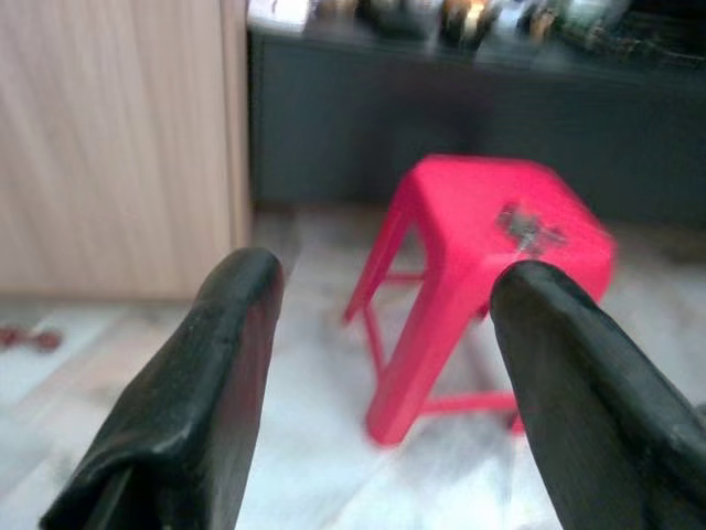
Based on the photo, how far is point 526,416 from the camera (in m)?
0.089

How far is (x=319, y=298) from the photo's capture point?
1067 millimetres

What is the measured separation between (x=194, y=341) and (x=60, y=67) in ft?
2.274

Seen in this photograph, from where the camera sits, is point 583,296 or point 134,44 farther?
point 134,44

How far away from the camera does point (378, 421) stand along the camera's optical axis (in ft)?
2.616

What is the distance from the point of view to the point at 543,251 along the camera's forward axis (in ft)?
1.969

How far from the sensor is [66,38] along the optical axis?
0.568 meters

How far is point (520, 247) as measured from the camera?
601 mm

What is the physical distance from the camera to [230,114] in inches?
25.96

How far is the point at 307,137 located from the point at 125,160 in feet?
1.092

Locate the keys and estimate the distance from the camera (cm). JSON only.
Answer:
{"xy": [531, 229], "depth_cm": 63.3}

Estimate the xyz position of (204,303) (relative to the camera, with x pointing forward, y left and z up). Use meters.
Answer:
(0.077, 0.026, -0.007)

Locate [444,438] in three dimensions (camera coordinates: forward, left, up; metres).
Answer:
(0.860, -0.171, -0.345)

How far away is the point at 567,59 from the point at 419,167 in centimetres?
42.8

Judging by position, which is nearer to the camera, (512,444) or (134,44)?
(134,44)

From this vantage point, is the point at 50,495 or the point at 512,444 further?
the point at 512,444

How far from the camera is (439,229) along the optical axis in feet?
2.031

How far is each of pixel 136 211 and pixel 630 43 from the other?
1101 mm
